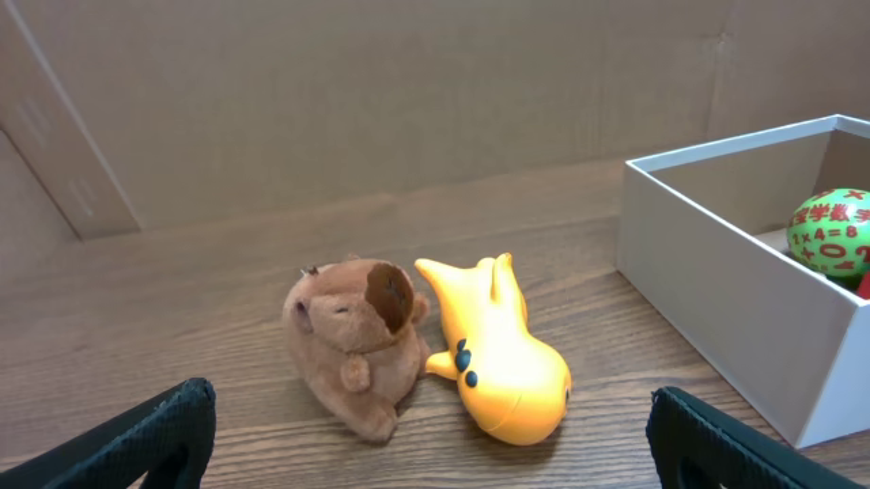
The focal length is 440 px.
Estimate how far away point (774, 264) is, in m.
0.218
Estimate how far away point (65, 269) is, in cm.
56.5
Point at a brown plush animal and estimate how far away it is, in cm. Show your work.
Location: (355, 310)
Endpoints: (322, 403), (388, 263)
Size in pixels = sqrt((388 - 322)^2 + (403 - 263)^2) = 155 px
Actual size ≈ 9.5 cm
Distance = focal length * actual size / size in pixels = 440 * 9.5 / 155 = 27.0 cm
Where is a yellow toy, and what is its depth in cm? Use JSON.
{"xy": [509, 371], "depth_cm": 23.6}
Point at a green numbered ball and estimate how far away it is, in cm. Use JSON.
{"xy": [829, 223], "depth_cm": 31.2}
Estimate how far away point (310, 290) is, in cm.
26.2
